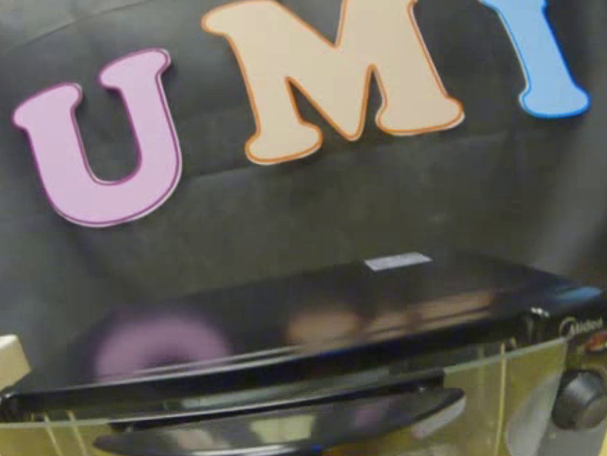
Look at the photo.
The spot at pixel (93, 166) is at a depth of 0.669 m.
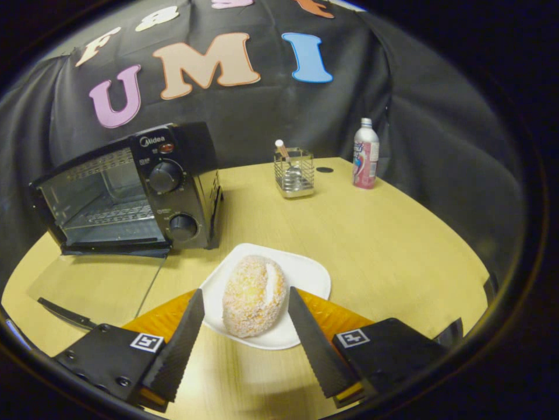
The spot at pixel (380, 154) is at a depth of 0.752 m.
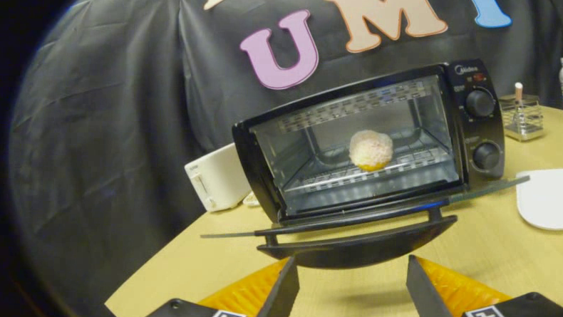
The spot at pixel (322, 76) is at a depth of 0.719 m.
